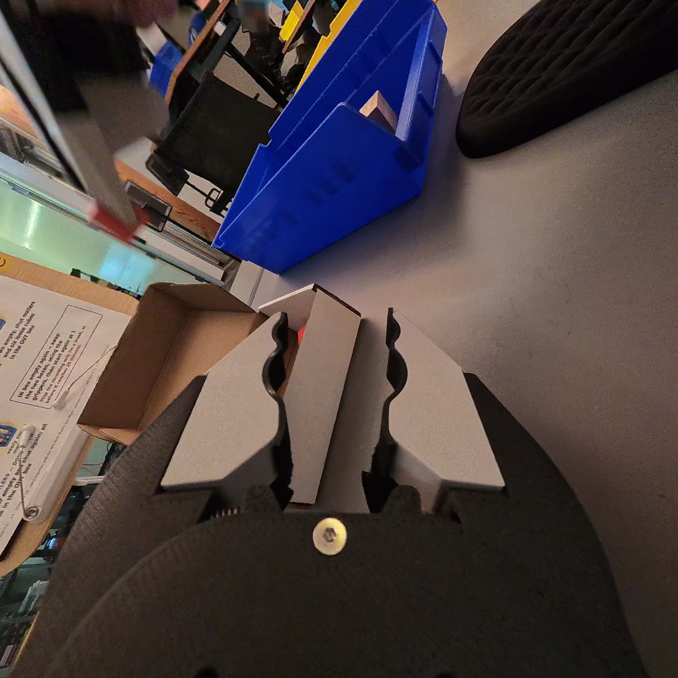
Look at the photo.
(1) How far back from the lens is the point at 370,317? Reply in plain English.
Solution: About 0.242 meters from the camera.
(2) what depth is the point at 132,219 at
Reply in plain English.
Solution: The point at 132,219 sits about 0.183 meters away.
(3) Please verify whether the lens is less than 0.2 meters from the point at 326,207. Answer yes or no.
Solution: no
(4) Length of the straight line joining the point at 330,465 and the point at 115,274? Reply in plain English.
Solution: They're about 4.956 meters apart.
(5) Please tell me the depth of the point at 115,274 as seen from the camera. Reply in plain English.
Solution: About 3.951 meters from the camera.
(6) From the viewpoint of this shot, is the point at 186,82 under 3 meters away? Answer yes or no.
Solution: yes
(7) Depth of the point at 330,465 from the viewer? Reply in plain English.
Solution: It's 0.209 meters away.
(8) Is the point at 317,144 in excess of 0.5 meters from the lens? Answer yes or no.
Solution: no
